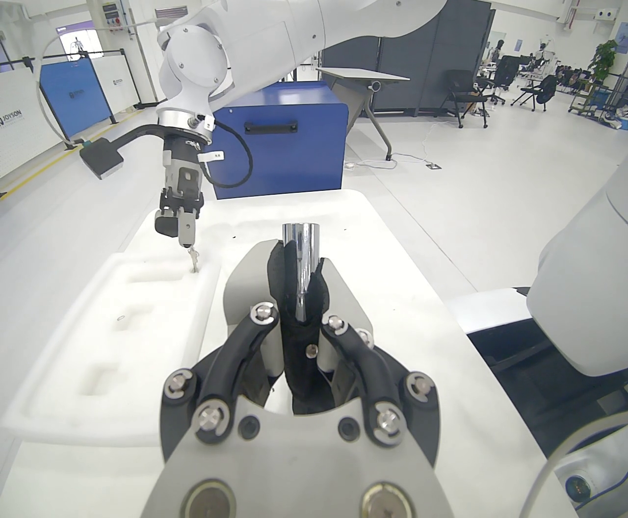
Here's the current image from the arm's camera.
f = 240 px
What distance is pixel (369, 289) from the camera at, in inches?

~16.1 inches

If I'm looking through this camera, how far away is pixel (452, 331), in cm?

~34.2 centimetres

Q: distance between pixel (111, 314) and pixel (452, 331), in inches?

~20.2 inches

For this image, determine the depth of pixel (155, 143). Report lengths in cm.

~305.9 centimetres

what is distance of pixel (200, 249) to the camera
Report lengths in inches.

~19.8 inches

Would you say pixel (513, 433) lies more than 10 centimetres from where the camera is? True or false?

true

